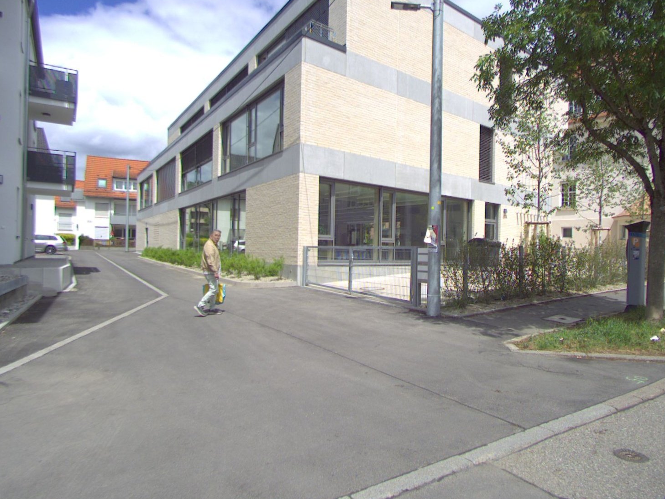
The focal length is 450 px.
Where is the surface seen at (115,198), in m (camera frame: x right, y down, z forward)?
(-25.84, -5.79, 54.20)

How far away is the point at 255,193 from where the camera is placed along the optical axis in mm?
18182

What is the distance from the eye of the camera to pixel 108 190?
54027 mm

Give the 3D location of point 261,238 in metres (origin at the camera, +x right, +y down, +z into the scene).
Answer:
(-2.74, -0.39, 17.57)

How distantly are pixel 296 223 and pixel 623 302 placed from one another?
9.47m

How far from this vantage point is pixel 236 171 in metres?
20.1

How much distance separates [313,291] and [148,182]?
109ft

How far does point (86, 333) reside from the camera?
7284 mm

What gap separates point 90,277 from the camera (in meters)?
16.9

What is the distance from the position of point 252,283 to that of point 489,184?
13303 millimetres

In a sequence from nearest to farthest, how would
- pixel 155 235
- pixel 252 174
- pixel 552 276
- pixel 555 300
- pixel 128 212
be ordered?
1. pixel 555 300
2. pixel 552 276
3. pixel 252 174
4. pixel 155 235
5. pixel 128 212

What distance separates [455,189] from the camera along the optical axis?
20.2 metres

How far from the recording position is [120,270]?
21263 mm

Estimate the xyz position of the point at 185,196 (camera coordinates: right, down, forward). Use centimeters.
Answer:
(-913, -313, 2816)

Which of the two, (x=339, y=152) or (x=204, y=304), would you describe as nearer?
(x=204, y=304)

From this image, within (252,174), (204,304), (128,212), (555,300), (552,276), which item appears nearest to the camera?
(204,304)

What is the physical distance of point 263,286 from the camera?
46.9ft

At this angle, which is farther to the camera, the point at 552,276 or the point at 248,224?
the point at 248,224

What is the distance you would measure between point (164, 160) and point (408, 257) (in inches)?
1105

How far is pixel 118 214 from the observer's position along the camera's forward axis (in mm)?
53145

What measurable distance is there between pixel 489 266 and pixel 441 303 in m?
1.34

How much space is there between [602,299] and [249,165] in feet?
44.0

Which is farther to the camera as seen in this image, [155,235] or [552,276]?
[155,235]
